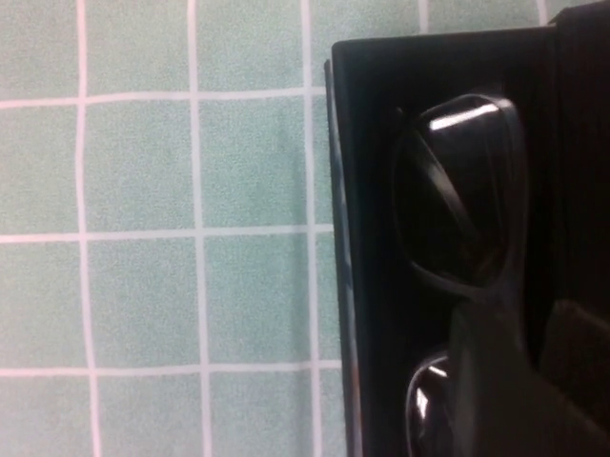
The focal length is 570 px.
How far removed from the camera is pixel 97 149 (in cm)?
20.0

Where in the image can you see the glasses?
(462, 204)

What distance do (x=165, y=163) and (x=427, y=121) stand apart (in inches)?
3.58

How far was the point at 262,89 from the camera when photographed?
7.80 inches

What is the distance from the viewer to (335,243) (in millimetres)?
196

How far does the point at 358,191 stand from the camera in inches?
6.38

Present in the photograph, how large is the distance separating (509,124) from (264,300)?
0.314ft

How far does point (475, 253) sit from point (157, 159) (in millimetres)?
110

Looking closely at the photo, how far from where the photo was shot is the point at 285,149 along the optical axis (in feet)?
0.647

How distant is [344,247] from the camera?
0.170m

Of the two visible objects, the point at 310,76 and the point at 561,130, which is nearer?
the point at 561,130

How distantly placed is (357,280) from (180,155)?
0.260 feet

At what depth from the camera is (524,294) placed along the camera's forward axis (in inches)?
6.25

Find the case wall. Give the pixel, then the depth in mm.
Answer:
[357, 248], 163 mm

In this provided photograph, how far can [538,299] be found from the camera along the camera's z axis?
15.8cm

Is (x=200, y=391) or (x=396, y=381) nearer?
(x=396, y=381)

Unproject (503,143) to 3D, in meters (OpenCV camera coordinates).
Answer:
(0.057, -0.025, 0.159)

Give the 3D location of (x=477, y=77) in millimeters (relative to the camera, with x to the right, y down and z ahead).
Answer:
(50, -44, 160)
